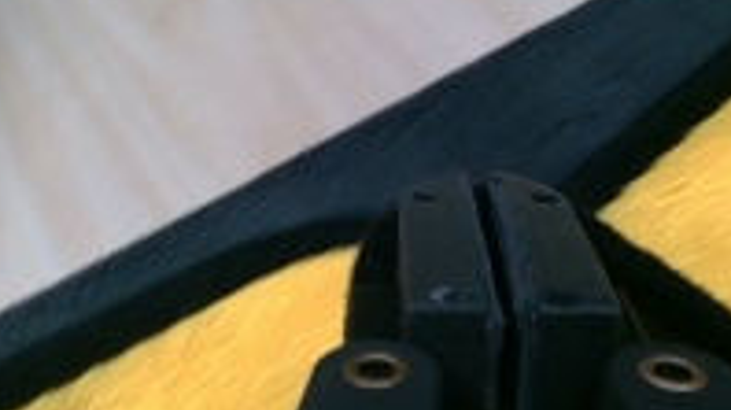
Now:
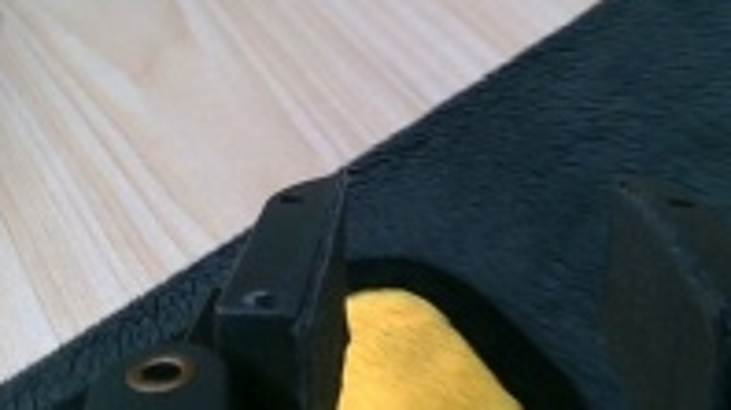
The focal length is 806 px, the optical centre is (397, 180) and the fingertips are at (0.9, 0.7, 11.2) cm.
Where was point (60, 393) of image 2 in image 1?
[66, 320]
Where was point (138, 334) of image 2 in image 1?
[145, 268]
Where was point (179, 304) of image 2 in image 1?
[182, 245]
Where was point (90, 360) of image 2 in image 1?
[96, 291]
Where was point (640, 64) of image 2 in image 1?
[635, 51]
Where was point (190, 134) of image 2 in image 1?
[200, 86]
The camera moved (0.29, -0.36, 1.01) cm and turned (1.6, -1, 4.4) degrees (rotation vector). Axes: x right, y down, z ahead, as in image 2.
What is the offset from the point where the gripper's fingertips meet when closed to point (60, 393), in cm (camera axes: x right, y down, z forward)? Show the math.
Match in image 1: (66, 320)
Lens distortion: small
With the camera's turn undone = (66, 320) rotated by (-1.6, 1, -4.4) degrees = (93, 367)
Parallax in x = 93 - 60 = 33 px
Pixels from centre = 93 - 397 = -304 px
Depth = (focal length * move right - pixels from centre * move ahead) / parallax = (806 * 0.29 - (-304) * 1.01) / 33 = (233.74 - (-307.04)) / 33 = 540.78 / 33 = 16.4 cm
Right of the camera = (x - centre x) * depth / focal length = (60 - 397) * 16.4 / 806 = -6.9 cm
Down from the camera = (y - centre y) * depth / focal length = (393 - 180) * 16.4 / 806 = 4.3 cm
Offset = (right, down, depth) - fingertips = (-6.9, 4.3, 16.4) - (0.9, 0.7, 11.2) = (-7.8, 3.6, 5.2) cm
Between the fingers? no
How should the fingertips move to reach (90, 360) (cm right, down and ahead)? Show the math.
Match in image 1: (96, 291)
Lens distortion: small
With the camera's turn undone = (96, 291) rotated by (-1.6, 1, -4.4) degrees = (121, 335)
Parallax in x = 121 - 90 = 31 px
Pixels from centre = 121 - 397 = -276 px
Depth = (focal length * move right - pixels from centre * move ahead) / parallax = (806 * 0.29 - (-276) * 1.01) / 31 = (233.74 - (-278.76)) / 31 = 512.5 / 31 = 16.5 cm
Right of the camera = (x - centre x) * depth / focal length = (90 - 397) * 16.5 / 806 = -6.3 cm
Down from the camera = (y - centre y) * depth / focal length = (360 - 180) * 16.5 / 806 = 3.7 cm
Offset = (right, down, depth) - fingertips = (-6.3, 3.7, 16.5) - (0.9, 0.7, 11.2) = (-7.2, 3.0, 5.3) cm
Between the fingers? no
